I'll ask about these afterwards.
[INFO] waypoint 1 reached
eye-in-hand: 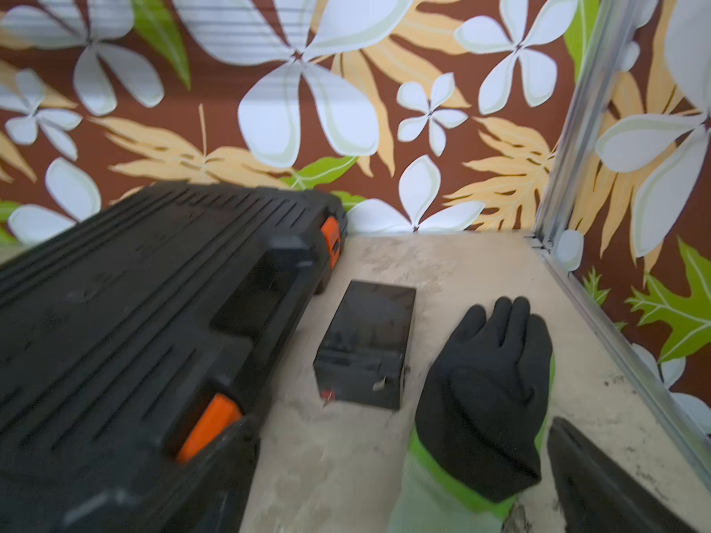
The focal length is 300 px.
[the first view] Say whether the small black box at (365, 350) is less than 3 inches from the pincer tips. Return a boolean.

false

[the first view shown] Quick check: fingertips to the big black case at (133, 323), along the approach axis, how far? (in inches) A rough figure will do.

4 inches

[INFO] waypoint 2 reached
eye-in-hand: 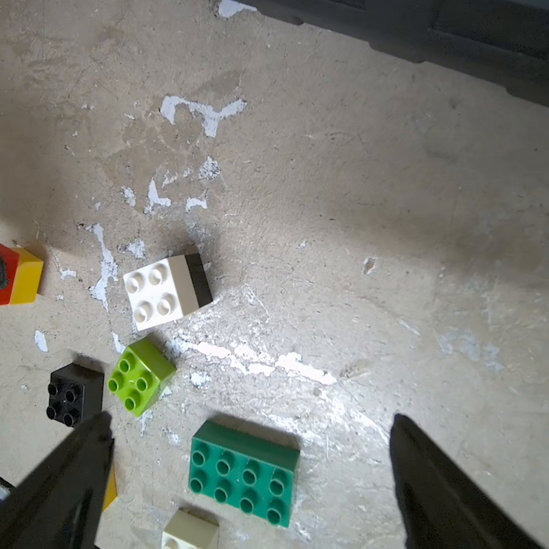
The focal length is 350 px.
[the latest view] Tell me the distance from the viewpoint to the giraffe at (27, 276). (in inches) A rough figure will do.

10 inches

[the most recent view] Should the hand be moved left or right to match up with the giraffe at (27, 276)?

left

